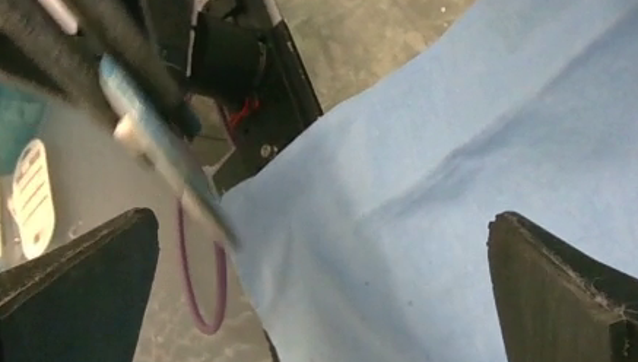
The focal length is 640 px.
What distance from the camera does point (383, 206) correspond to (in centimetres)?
38.3

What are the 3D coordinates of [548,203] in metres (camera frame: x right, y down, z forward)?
(0.119, 0.011, 0.323)

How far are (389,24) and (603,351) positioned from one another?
0.37 m

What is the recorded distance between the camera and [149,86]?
12.9 cm

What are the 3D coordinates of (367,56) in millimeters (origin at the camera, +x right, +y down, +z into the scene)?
(34, -88, 440)

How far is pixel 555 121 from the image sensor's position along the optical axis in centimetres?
31.2

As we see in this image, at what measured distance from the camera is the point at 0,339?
8.6cm

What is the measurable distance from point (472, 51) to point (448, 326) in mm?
158

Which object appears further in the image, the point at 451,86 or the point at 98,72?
the point at 451,86

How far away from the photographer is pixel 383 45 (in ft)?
1.41

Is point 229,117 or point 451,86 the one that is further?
point 229,117

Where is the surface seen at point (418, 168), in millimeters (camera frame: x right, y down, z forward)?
(58, -8, 368)

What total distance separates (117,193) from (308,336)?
0.33m

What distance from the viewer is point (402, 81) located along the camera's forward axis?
0.40 m

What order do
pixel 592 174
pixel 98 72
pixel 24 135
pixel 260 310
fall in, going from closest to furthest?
pixel 98 72 < pixel 592 174 < pixel 260 310 < pixel 24 135

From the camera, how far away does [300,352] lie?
43.2 cm

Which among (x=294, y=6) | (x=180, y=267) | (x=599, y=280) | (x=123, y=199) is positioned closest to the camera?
(x=599, y=280)

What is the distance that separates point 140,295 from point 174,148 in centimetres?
3.5

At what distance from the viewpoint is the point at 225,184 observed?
1.743ft

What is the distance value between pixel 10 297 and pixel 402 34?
0.36 meters

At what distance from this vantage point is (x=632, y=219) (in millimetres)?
294

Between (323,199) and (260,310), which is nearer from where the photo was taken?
(323,199)

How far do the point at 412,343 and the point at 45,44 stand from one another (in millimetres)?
284
